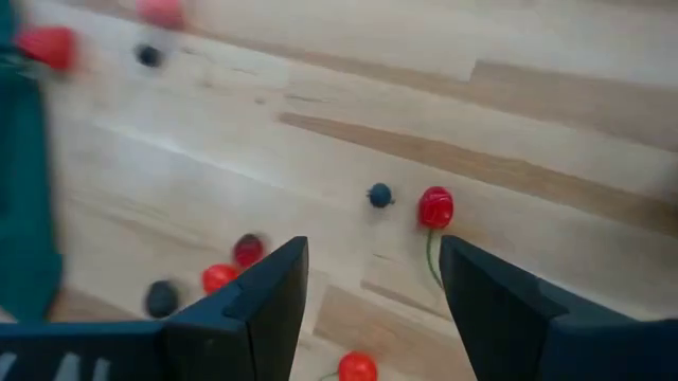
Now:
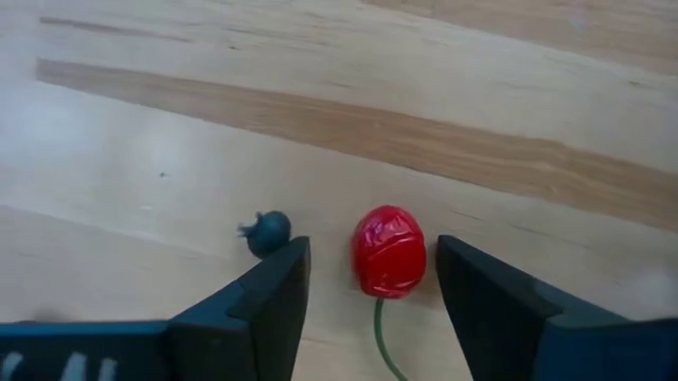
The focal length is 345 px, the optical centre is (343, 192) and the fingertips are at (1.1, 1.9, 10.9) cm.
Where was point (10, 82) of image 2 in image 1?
[266, 122]
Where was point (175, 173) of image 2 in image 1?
[336, 166]
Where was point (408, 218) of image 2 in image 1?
[446, 192]
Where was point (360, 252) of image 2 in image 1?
[422, 205]
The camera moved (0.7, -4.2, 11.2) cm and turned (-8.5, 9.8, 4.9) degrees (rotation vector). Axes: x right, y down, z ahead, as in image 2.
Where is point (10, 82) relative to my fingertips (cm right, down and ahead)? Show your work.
Same point in image 1: (266, 122)
Lens distortion: small
With the camera's turn undone = (266, 122) rotated by (8.5, -9.8, -4.9) degrees = (187, 71)
Shift in x = 187 - 10 = 177 px
Pixels from centre = 187 - 343 = -156 px
Depth = (focal length × move right - pixels from centre × move ahead) / shift = (345 × 0.7 - (-156) × 11.2) / 177 = (241.5 - (-1747.2)) / 177 = 1988.7 / 177 = 11.2 cm
Right of the camera ≈ -11.0 cm
Down from the camera ≈ -3.6 cm
From the fingertips = (right, down, depth) - fingertips = (-11.0, -3.6, 11.2) - (1.1, 1.9, 10.9) = (-12.1, -5.5, 0.3) cm
If I closed now, would that point be between the fingertips? no
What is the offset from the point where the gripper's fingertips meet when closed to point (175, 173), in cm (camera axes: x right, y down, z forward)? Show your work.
Same point in image 1: (336, 166)
Lens distortion: small
With the camera's turn undone = (336, 166) rotated by (8.5, -9.8, -4.9) degrees = (271, 116)
Shift in x = 271 - 175 = 96 px
Pixels from centre = 271 - 343 = -72 px
Depth = (focal length × move right - pixels from centre × move ahead) / shift = (345 × 0.7 - (-72) × 11.2) / 96 = (241.5 - (-806.4)) / 96 = 1047.9 / 96 = 10.9 cm
Right of the camera = (x - centre x) × depth / focal length = (175 - 343) × 10.9 / 345 = -5.3 cm
Down from the camera = (y - centre y) × depth / focal length = (173 - 192) × 10.9 / 345 = -0.6 cm
From the fingertips = (right, down, depth) - fingertips = (-5.3, -0.6, 10.9) - (1.1, 1.9, 10.9) = (-6.4, -2.5, 0.0) cm
If I closed now, would that point be between the fingertips? no
